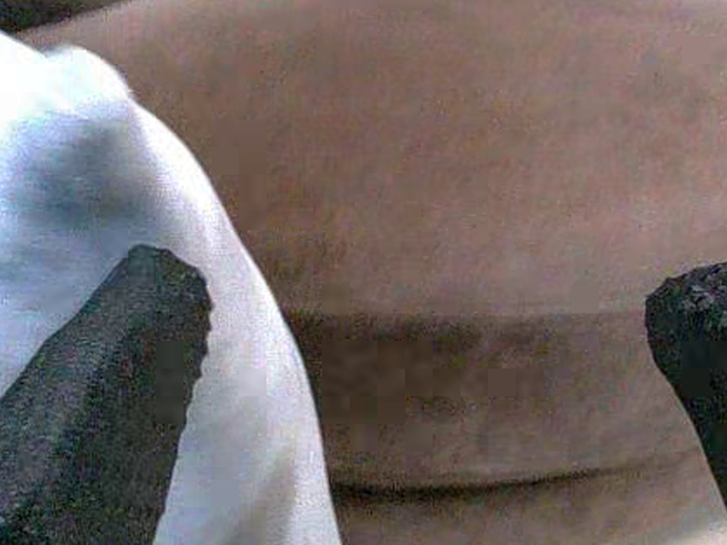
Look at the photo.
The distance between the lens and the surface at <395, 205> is 31.0 cm.
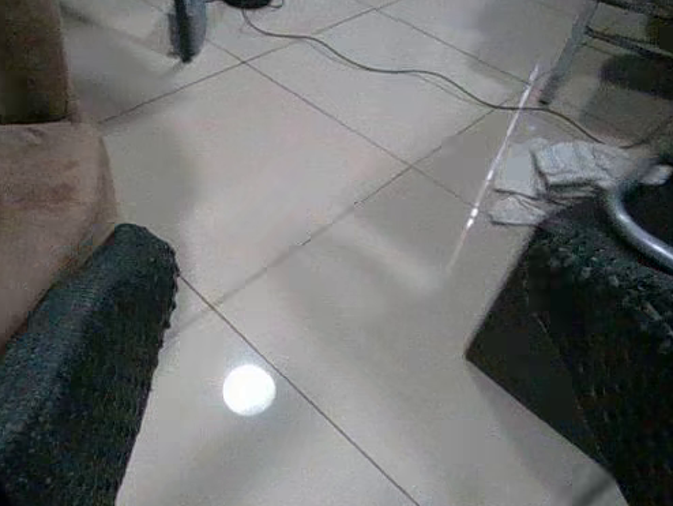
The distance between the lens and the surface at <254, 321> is 89.7 cm.
